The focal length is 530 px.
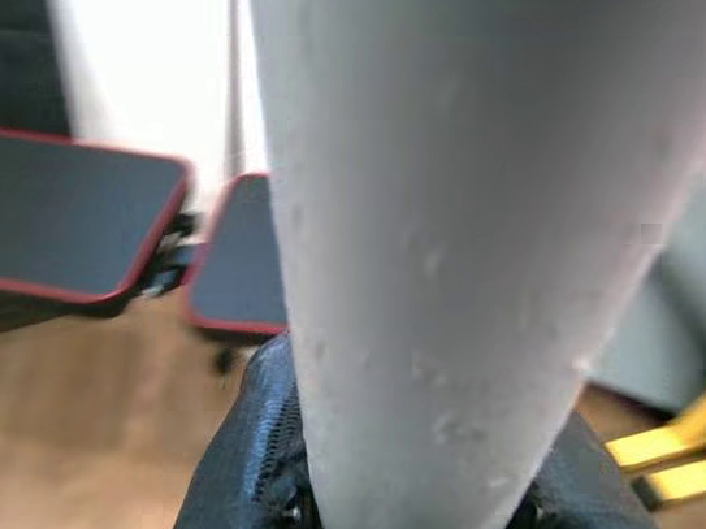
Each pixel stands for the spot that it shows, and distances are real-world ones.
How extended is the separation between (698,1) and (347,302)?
0.120 ft

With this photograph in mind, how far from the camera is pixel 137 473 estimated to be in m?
0.833

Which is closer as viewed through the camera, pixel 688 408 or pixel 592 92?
pixel 592 92

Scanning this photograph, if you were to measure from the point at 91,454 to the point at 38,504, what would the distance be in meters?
0.098

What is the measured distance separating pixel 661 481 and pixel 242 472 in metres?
1.008

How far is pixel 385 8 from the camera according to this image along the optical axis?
0.132 feet

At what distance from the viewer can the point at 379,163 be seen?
4.4 centimetres

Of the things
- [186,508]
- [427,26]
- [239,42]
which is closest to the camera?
[427,26]

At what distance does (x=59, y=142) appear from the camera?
2.362 feet

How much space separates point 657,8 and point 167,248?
2.070 feet

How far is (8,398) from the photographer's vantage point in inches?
34.91

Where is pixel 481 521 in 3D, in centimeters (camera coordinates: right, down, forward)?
(1.5, 3.0, 6.2)

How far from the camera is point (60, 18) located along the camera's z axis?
2.537 ft

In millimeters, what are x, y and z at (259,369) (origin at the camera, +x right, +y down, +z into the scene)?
(-13, 15, 75)

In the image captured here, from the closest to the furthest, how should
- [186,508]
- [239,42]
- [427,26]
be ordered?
[427,26], [186,508], [239,42]

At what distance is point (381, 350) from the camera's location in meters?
0.053

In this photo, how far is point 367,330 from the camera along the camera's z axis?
0.052m

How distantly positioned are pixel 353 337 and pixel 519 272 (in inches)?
0.68

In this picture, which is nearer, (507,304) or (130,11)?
(507,304)

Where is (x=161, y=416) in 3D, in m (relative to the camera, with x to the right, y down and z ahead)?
(-0.328, 0.261, 0.896)

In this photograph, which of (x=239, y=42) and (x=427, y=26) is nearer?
(x=427, y=26)

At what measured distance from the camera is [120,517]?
79.6 centimetres
